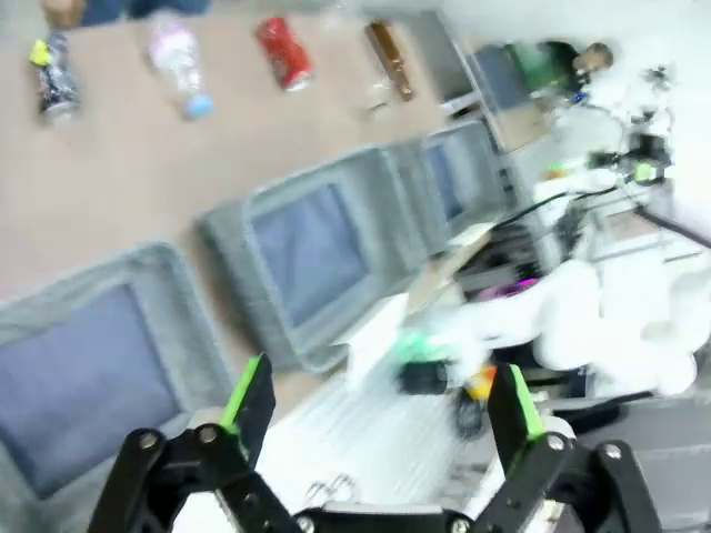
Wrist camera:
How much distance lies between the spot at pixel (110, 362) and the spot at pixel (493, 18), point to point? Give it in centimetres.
The direct distance between the spot at pixel (110, 362) and the spot at pixel (493, 18) works out to 324.0cm.
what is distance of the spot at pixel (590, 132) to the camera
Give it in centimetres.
The picture puts the spot at pixel (590, 132) at a depth of 224.9cm.
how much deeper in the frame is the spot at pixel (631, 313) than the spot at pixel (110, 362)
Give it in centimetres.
The depth gap between the spot at pixel (110, 362) and the farther spot at pixel (631, 313) is 113.9cm.
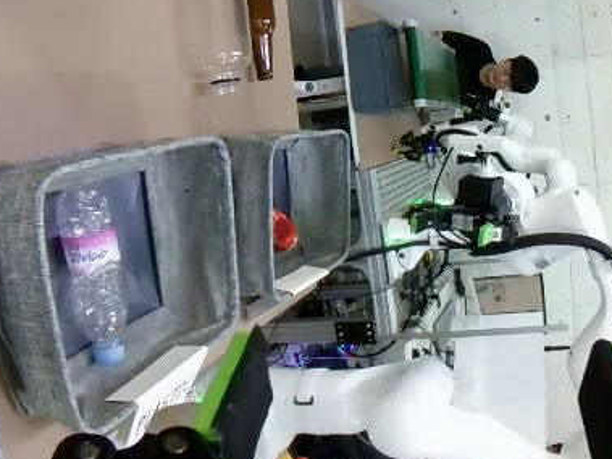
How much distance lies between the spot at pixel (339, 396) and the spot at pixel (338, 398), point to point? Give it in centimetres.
The direct distance between the spot at pixel (339, 396) and the spot at pixel (338, 398) works out to 0.4cm.
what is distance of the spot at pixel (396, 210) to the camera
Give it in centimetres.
The picture puts the spot at pixel (396, 210) at a depth of 209.3cm.
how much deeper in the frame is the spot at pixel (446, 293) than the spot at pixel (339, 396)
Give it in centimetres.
The depth gap between the spot at pixel (339, 396) and the farther spot at pixel (446, 293) is 153.0cm.
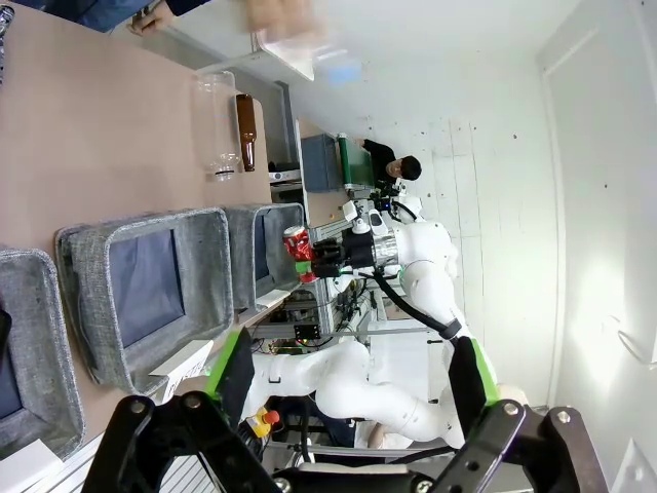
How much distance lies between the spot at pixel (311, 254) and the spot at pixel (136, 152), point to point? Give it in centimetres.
The direct distance between the spot at pixel (311, 254) and the spot at pixel (136, 152) works out to 42.6cm.
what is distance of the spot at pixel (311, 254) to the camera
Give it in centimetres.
The picture puts the spot at pixel (311, 254) at a depth of 81.8cm.
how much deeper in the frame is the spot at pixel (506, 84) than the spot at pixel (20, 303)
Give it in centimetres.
The depth gap between the spot at pixel (20, 303) and the farther spot at pixel (506, 84) is 233.5cm.
